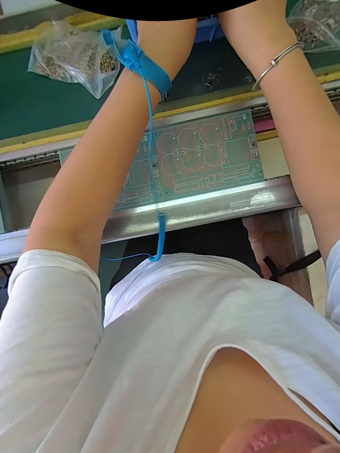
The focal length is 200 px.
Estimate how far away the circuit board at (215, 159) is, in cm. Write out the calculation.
Edges: (158, 163), (257, 143)
Real size ~ 17.1 cm
Size in pixels = sqrt((257 - 158)**2 + (163 - 143)**2) = 101 px
Distance from the camera = focal length * real size / size in pixels = 200 * 17.1 / 101 = 33.9 cm
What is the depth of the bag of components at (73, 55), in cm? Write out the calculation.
Edges: (33, 42), (117, 76)
Real size ~ 14.9 cm
Size in pixels = sqrt((117 - 33)**2 + (76 - 42)**2) = 91 px
Distance from the camera = focal length * real size / size in pixels = 200 * 14.9 / 91 = 32.7 cm
